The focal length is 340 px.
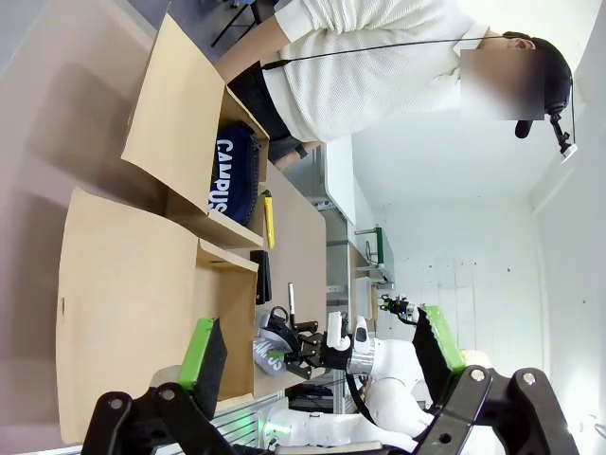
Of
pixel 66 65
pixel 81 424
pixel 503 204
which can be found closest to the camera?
pixel 81 424

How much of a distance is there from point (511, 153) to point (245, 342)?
3.142 metres

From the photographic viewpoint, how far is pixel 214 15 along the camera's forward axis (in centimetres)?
204.9

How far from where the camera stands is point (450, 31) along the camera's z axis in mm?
683

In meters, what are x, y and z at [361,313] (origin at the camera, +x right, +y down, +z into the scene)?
(0.377, 0.523, 2.165)

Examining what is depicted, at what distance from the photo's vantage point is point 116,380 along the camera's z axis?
0.935ft

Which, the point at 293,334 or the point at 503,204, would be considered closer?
the point at 293,334

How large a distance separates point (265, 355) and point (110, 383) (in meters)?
0.498

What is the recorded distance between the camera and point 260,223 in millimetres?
657

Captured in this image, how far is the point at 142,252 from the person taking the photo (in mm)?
350

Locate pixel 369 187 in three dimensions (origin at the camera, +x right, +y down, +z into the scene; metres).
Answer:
(0.714, -0.485, 3.610)

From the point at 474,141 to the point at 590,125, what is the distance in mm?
1096

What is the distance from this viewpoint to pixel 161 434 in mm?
85

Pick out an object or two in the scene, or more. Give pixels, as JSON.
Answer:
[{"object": "white marker", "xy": [291, 299]}]

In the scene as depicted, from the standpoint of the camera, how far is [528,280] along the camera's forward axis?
119.12 inches

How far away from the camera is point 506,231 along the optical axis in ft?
10.743

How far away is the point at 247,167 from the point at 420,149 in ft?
8.854

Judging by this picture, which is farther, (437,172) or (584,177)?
(437,172)
